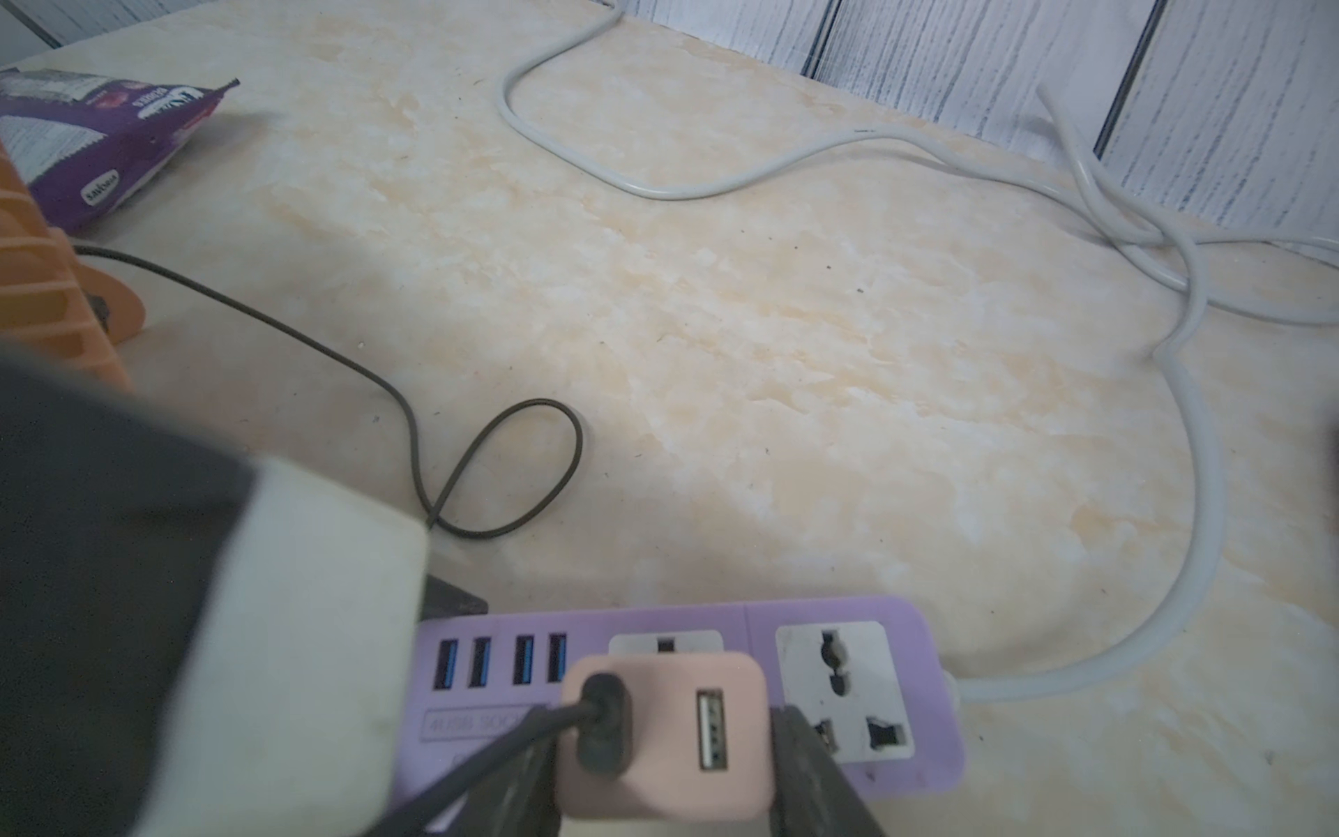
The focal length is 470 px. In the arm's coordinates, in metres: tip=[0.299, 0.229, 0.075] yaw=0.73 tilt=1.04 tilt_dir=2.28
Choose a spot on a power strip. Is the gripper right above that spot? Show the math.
Power strip: at (848, 660)
Where the gripper would land: (665, 705)
Offset right in the image ≈ 0.051 m
Offset up in the image ≈ 0.013 m
Image right, in the arm's axes = (cos(yaw), sin(yaw)) = (cos(0.73), sin(0.73)) = (0.745, 0.667)
Image up, in the arm's axes = (-sin(yaw), cos(yaw)) = (-0.667, 0.745)
Move = offset right × image right + offset up × image up = 0.051 × (0.745, 0.667) + 0.013 × (-0.667, 0.745) = (0.029, 0.044) m
Goal = tip + move = (0.299, 0.229) + (0.029, 0.044) = (0.328, 0.273) m
Distance to move = √(0.029² + 0.044²) = 0.053 m
Lined up (within 0.02 m)? 0.053 ≥ 0.02, so no
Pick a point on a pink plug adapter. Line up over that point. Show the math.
Pink plug adapter: at (699, 768)
Where the gripper would land: (665, 705)
Offset right in the image ≈ 0.006 m
Offset up in the image ≈ -0.010 m
Image right, in the arm's axes = (cos(yaw), sin(yaw)) = (cos(0.73), sin(0.73)) = (0.745, 0.667)
Image up, in the arm's axes = (-sin(yaw), cos(yaw)) = (-0.667, 0.745)
Move = offset right × image right + offset up × image up = 0.006 × (0.745, 0.667) + (-0.010) × (-0.667, 0.745) = (0.011, -0.003) m
Goal = tip + move = (0.299, 0.229) + (0.011, -0.003) = (0.310, 0.226) m
Distance to move = √(0.011² + (-0.003)²) = 0.011 m
Lined up to begin with (within 0.02 m)? 0.011 < 0.02, so yes
